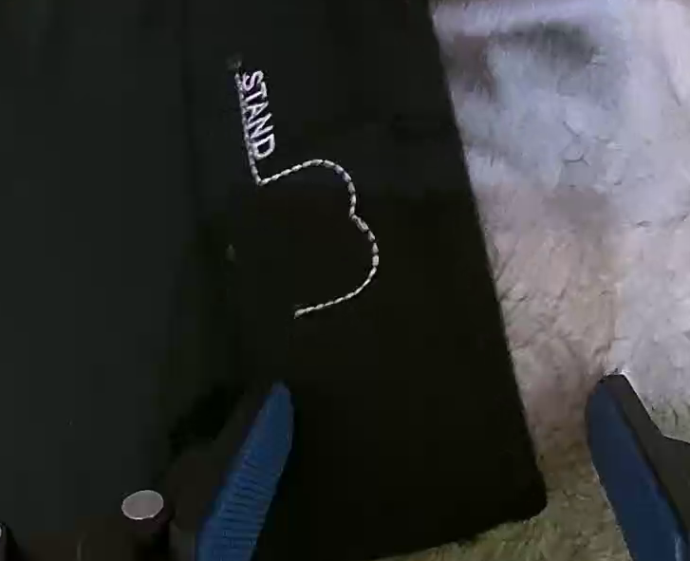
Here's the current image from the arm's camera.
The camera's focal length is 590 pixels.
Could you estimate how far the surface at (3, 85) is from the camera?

roughly 24.9 cm

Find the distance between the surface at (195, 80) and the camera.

roughly 16.1 cm

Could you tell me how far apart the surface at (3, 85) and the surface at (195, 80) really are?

roughly 16.4 cm

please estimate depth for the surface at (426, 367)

roughly 11.7 cm

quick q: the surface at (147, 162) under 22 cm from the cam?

yes

